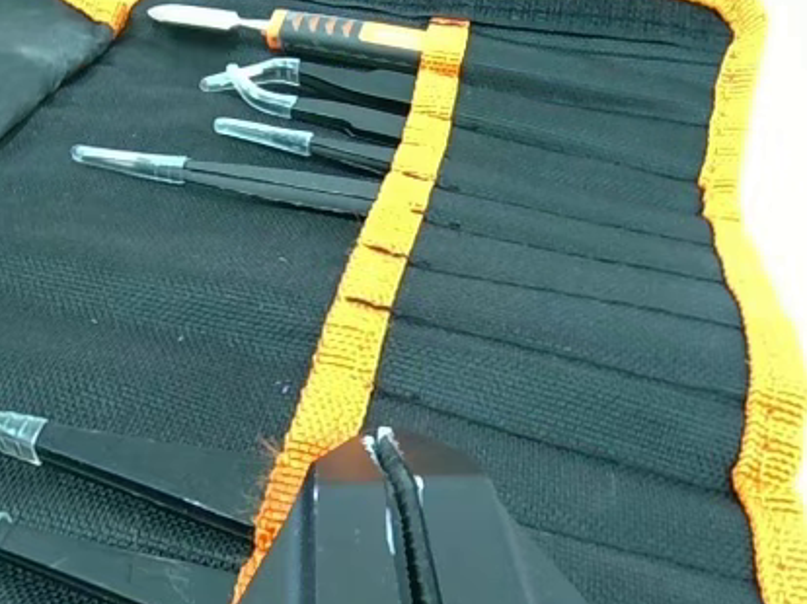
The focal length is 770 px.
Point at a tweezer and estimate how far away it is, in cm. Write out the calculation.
Location: (314, 191)
Opposite edges: (74, 160), (373, 199)
Span in the image = sqrt((373 - 74)^2 + (199 - 160)^2) = 302 px
Physical span ≈ 6.6 cm
Depth = focal length * physical span / span in the image = 770 * 6.6 / 302 = 16.8 cm
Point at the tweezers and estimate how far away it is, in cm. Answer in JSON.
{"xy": [197, 484], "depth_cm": 10.9}
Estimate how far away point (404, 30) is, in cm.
19.9
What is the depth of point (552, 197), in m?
0.16
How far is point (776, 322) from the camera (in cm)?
13.3
